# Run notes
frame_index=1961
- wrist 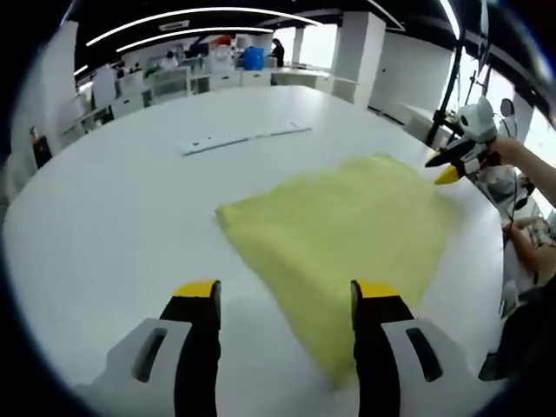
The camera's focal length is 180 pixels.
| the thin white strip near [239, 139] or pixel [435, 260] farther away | the thin white strip near [239, 139] |
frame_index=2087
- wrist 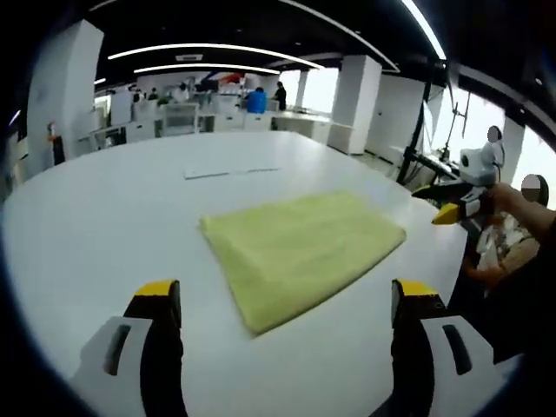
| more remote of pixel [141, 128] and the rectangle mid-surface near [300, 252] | pixel [141, 128] |
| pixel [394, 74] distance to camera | 3.437 metres |
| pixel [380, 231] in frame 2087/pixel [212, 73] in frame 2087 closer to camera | pixel [380, 231] in frame 2087 |
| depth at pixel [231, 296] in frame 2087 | 0.197 metres |
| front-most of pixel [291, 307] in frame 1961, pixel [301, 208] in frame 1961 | pixel [291, 307] in frame 1961 |
